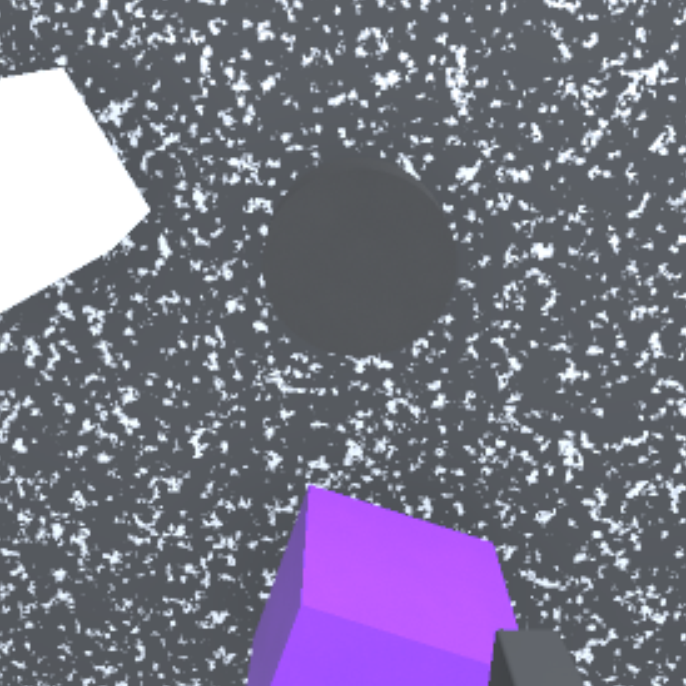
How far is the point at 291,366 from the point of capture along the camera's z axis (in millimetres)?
233

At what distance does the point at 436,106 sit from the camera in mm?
210

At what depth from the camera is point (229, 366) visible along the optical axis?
233 millimetres

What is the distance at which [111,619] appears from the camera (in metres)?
0.259

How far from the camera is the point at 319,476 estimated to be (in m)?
0.243

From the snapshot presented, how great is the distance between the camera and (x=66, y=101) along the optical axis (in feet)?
0.647

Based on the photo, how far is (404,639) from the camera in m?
0.199
